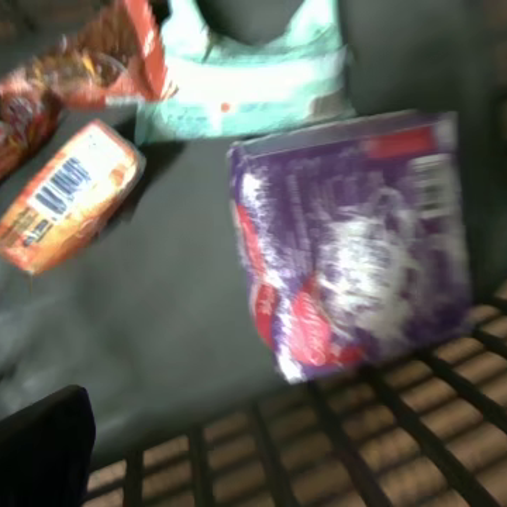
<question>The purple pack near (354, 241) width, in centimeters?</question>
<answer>about 12.4 cm</answer>
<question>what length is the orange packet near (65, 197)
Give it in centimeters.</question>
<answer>about 7.4 cm</answer>
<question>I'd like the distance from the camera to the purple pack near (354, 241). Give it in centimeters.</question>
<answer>about 23.4 cm</answer>
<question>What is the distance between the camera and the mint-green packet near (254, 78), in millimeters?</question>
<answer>about 229 mm</answer>
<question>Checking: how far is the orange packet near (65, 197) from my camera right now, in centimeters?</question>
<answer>about 20.4 cm</answer>
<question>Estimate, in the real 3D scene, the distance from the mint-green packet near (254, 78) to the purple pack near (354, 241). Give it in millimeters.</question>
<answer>about 96 mm</answer>
